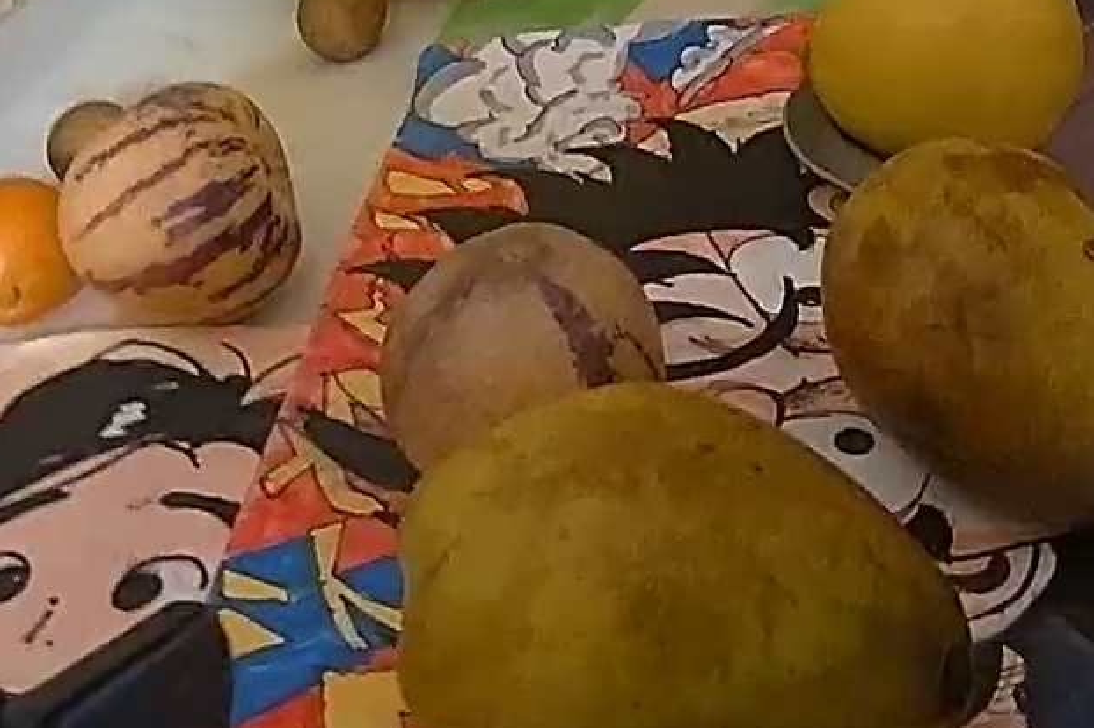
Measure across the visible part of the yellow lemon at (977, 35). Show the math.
Real size ≈ 6.2 cm
Opposite edges: (810, 43), (1084, 30)
Apparent size = √((1084 − 810)² + (43 − 30)²) = 274 px
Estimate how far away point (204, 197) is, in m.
0.246
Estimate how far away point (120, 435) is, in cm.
24.4
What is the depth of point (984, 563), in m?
0.200
